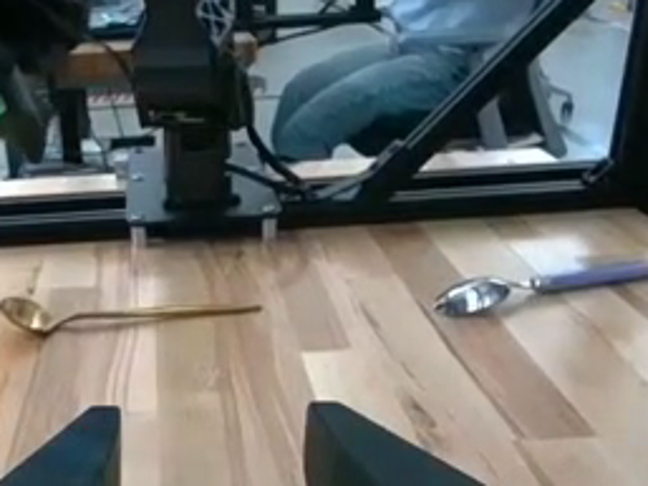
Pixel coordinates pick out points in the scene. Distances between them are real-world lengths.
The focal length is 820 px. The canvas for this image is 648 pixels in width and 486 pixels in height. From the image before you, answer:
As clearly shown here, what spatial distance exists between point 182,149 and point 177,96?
0.057 meters

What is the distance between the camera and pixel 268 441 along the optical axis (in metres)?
0.416

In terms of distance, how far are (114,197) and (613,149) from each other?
414 mm

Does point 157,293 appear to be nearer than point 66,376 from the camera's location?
No

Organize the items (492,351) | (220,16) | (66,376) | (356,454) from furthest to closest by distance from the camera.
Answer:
(220,16), (492,351), (66,376), (356,454)

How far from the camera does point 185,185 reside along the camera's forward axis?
2.216 feet

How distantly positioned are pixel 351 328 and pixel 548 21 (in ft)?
0.995

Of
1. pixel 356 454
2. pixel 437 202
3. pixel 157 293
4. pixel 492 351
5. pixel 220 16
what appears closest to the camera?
pixel 356 454

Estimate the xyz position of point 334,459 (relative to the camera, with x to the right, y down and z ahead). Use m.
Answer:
(0.001, 0.024, 0.093)

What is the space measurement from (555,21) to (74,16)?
1.430 ft

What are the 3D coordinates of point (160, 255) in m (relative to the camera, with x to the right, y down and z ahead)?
(-0.129, 0.009, 0.630)

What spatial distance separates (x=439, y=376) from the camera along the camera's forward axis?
0.483 m

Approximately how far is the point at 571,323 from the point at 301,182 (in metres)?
0.254

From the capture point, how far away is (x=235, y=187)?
27.56 inches

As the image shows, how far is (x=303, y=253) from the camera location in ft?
2.106

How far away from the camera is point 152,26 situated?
0.595 meters

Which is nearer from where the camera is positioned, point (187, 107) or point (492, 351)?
point (492, 351)

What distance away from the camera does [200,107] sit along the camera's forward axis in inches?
25.11

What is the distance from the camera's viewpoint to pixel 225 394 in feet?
1.491

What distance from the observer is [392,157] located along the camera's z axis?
693 millimetres

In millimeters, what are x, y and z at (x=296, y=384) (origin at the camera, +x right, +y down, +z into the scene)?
(-17, 81, 470)

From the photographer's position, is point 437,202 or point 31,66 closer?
point 31,66
